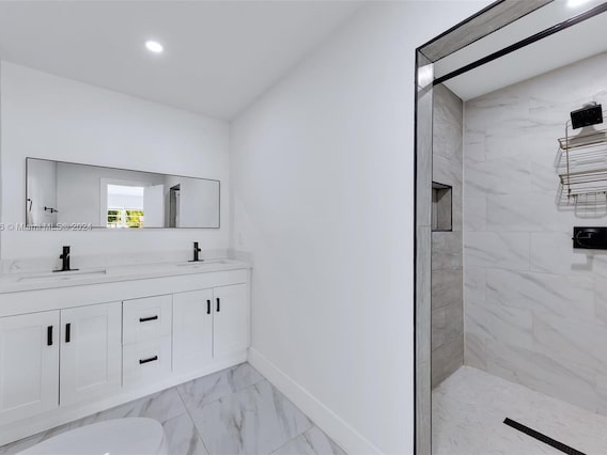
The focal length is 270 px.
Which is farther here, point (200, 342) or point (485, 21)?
point (200, 342)

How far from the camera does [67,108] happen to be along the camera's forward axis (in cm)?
222

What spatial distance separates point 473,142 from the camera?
2.58 metres

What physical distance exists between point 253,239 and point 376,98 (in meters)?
1.65

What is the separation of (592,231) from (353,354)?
1928 mm

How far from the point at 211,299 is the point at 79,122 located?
6.17ft

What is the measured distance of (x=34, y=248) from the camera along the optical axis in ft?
6.85

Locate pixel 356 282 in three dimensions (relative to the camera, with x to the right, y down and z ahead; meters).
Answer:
(0.31, 0.32, 1.61)

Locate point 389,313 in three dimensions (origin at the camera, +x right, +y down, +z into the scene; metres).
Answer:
(0.45, 0.45, 1.44)

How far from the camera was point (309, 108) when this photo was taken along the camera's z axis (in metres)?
1.95

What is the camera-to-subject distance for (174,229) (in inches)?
108

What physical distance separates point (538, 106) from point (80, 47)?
3.45m

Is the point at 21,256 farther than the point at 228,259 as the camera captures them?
No

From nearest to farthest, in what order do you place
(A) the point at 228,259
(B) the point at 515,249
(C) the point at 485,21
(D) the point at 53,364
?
(C) the point at 485,21, (D) the point at 53,364, (B) the point at 515,249, (A) the point at 228,259

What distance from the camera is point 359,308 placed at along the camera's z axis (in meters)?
1.59

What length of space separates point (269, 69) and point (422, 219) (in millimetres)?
1647

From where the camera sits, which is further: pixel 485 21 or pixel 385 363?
pixel 385 363

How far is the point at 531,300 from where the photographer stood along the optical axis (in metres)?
2.25

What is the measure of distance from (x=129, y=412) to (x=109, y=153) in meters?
2.10

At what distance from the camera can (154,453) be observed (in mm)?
1047

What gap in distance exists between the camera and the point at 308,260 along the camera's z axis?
196 centimetres

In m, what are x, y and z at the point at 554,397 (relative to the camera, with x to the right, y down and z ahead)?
(1.89, 1.29, 2.11)

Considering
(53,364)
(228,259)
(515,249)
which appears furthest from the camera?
(228,259)
